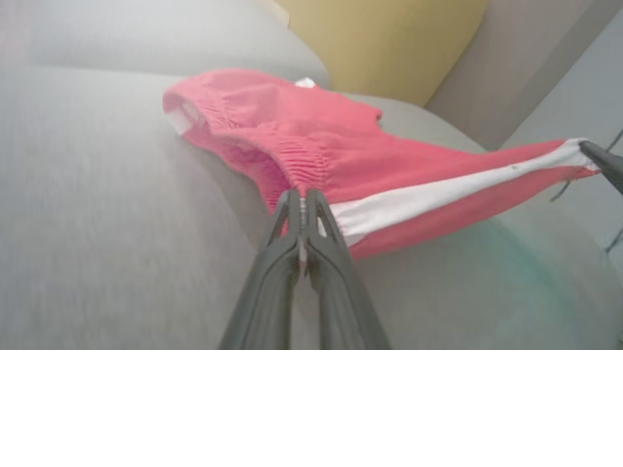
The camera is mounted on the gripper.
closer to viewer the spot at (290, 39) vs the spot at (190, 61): the spot at (190, 61)
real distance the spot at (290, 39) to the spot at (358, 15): 0.17 m
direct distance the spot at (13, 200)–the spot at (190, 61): 0.41 m
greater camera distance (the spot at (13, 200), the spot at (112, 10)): the spot at (112, 10)
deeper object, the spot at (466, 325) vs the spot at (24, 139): the spot at (466, 325)
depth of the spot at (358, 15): 0.72 m
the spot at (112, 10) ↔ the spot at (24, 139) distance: 0.39 m
